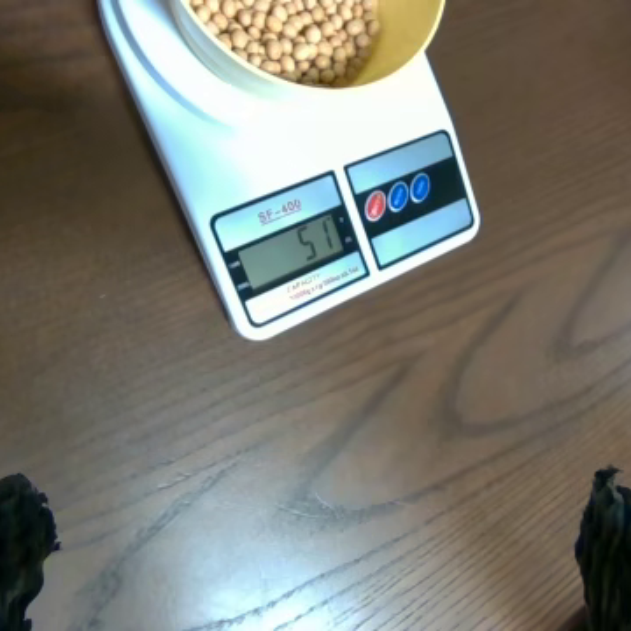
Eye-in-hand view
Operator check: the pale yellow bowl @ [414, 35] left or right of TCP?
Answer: right
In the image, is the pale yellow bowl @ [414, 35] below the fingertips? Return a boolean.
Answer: false
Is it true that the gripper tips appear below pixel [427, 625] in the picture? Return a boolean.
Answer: false
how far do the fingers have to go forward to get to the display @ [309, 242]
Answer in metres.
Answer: 0.193 m
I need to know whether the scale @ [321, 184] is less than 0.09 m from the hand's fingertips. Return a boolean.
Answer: false
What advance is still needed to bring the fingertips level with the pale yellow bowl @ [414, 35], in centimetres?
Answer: 19.9 cm
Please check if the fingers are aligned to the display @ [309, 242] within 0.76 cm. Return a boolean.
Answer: false
